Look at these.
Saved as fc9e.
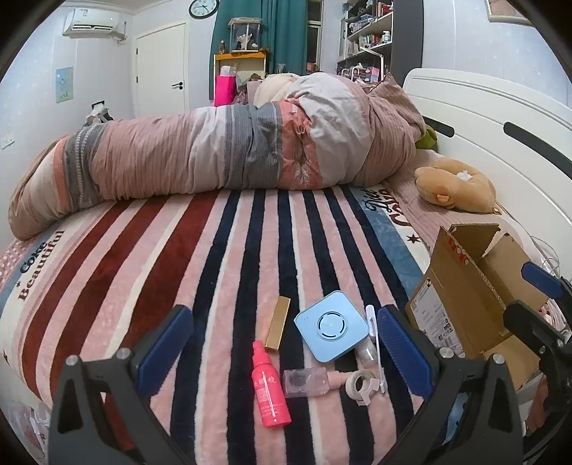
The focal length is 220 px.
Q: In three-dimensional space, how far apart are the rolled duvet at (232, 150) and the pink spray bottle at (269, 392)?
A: Around 0.523 m
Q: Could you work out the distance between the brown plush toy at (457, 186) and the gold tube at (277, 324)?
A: Around 0.546 m
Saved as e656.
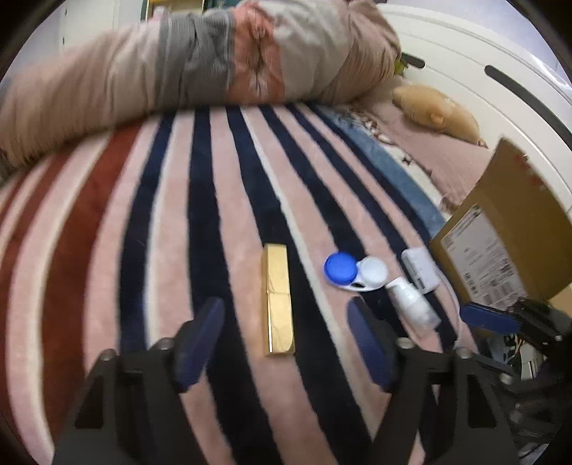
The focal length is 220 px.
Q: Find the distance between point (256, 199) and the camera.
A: Around 0.233 m
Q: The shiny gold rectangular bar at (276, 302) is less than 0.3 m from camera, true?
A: Yes
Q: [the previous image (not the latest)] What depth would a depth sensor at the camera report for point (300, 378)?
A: Around 0.225 m
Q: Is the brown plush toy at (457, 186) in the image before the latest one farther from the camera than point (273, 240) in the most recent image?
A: Yes
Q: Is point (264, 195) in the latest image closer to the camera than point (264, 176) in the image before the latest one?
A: Yes
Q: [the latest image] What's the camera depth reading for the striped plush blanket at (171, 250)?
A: Around 0.175 m
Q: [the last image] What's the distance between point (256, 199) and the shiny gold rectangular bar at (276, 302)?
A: Around 0.123 m
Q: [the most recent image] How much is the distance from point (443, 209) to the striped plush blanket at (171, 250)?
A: Around 0.392 m
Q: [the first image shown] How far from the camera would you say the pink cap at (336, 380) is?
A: Around 0.223 m
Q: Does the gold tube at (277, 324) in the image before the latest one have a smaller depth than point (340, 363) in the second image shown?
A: No
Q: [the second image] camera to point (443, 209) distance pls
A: Around 0.296 m
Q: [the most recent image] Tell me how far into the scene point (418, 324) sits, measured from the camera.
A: Around 0.160 m
